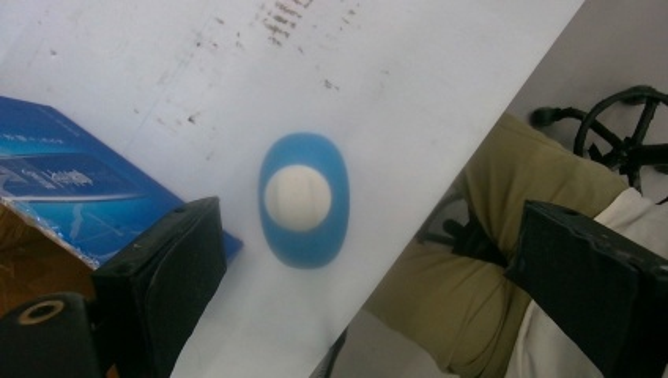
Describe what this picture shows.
A gripper's dark fingers are held over a scuffed white table with a blue oval object that has a pale round top, beside a shiny blue box, while a person in tan trousers sits nearby.
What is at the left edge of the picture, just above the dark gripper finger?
A shiny blue printed box
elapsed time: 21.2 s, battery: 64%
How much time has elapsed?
The elapsed time is 21.2 s.
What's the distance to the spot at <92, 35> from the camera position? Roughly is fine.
roughly 35 centimetres
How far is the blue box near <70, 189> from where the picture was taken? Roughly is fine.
roughly 24 centimetres
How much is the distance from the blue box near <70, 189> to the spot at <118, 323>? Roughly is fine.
roughly 23 centimetres
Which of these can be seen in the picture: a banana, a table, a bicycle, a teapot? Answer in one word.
Table
